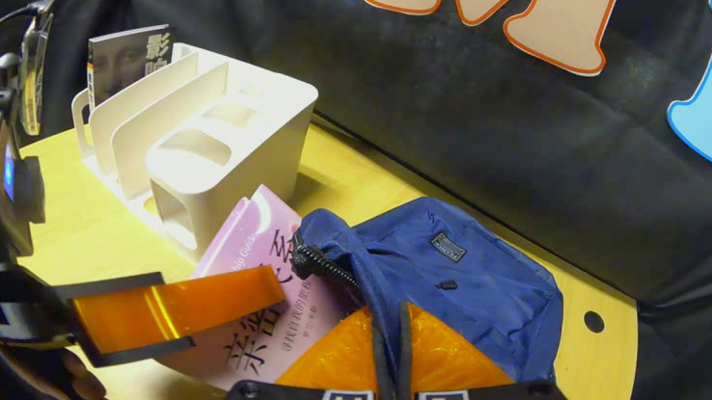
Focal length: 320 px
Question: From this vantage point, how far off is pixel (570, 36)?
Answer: Around 24.1 centimetres.

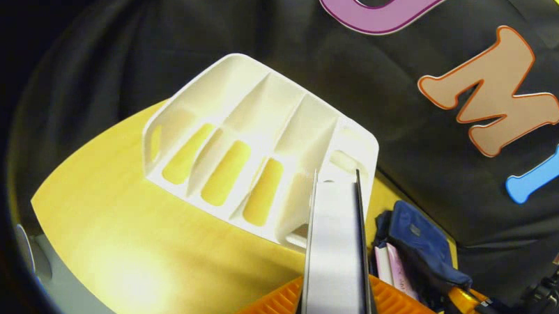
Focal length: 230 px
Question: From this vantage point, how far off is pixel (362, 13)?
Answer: Around 34.3 centimetres.

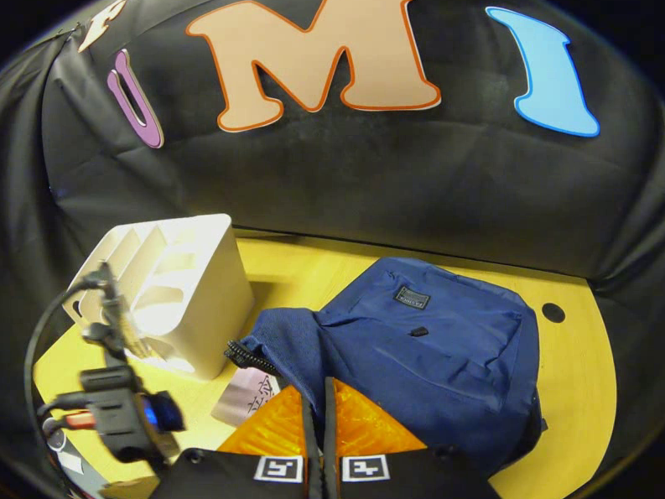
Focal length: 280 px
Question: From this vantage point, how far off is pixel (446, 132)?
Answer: Around 31.8 centimetres.

